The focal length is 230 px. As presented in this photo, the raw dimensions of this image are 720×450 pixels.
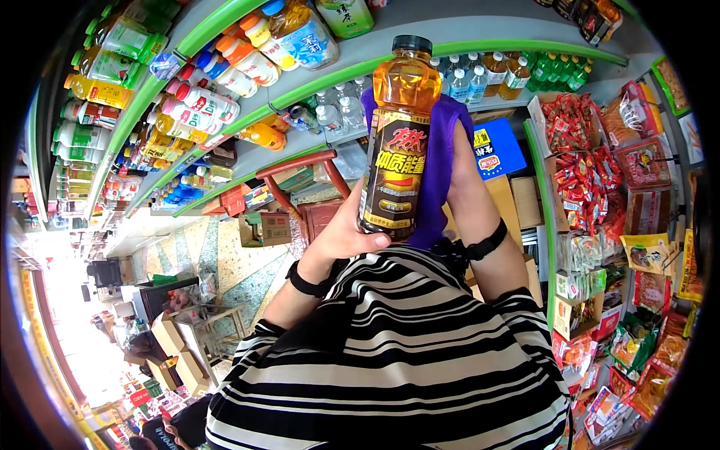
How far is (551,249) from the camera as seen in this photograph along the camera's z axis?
65.0cm

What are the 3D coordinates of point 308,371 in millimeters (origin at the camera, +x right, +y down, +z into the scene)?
(-51, 148, 195)

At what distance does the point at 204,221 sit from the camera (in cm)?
165.7

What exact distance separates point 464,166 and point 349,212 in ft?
0.47

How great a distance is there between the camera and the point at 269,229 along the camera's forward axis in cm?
125.0

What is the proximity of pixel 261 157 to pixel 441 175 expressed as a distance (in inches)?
34.27

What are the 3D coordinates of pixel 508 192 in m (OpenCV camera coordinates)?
(0.652, -0.142, 0.853)

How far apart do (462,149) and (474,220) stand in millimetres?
105

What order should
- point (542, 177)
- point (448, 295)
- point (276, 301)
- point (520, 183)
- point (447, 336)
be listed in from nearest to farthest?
point (447, 336), point (448, 295), point (276, 301), point (542, 177), point (520, 183)

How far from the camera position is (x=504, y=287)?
0.892ft

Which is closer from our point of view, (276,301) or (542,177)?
(276,301)

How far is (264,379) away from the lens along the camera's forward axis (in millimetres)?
192

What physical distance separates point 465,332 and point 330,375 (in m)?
0.15

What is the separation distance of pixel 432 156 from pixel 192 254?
2242 millimetres

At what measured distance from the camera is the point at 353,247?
27.5cm

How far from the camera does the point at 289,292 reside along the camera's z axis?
0.33m

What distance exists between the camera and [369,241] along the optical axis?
25.0cm

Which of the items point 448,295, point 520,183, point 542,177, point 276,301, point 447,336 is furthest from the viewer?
point 520,183

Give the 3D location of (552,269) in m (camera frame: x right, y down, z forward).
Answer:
(0.749, 0.172, 0.651)

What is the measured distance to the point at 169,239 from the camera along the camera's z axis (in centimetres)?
182.2

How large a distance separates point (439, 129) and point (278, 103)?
457 millimetres

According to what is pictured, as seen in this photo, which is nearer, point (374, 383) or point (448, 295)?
point (374, 383)
